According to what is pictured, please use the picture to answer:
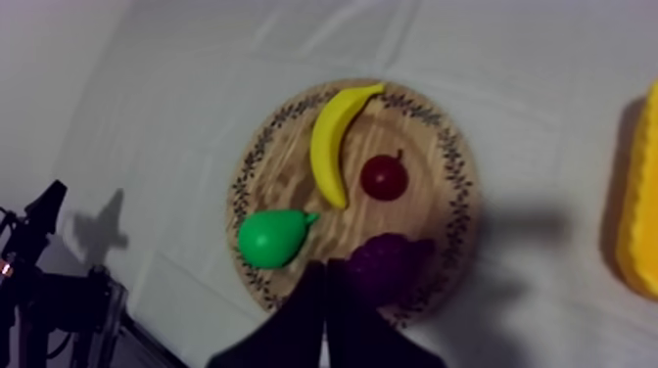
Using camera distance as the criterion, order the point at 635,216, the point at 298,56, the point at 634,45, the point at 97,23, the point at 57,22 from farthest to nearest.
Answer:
the point at 97,23 → the point at 57,22 → the point at 298,56 → the point at 634,45 → the point at 635,216

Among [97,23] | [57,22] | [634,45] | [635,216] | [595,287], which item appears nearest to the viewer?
[635,216]

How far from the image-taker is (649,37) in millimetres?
340

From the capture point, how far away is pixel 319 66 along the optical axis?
503 millimetres

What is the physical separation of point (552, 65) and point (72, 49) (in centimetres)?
99.1

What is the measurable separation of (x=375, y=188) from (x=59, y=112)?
32.72 inches

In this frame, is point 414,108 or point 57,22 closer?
point 414,108

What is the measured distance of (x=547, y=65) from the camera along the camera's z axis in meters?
0.387

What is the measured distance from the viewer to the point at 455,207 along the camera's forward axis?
377 millimetres

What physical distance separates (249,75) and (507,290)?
1.496 ft

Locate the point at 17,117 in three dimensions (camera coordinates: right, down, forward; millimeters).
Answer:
(-765, -161, 650)

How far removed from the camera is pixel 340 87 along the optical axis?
47.5 centimetres

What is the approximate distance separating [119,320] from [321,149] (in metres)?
0.450

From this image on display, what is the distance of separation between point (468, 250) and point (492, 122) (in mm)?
146

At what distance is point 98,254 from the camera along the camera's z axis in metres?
0.591

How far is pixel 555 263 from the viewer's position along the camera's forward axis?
335 millimetres

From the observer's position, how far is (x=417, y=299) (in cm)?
36.9

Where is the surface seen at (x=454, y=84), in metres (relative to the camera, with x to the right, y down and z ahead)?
(0.135, -0.120, 0.425)

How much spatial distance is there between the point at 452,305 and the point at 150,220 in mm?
462

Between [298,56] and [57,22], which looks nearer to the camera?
[298,56]

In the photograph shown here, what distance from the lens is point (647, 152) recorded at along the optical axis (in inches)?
9.12

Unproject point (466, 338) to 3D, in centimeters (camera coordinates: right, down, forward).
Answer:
(12.8, 15.5, 35.0)

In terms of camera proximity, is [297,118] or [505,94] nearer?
[505,94]
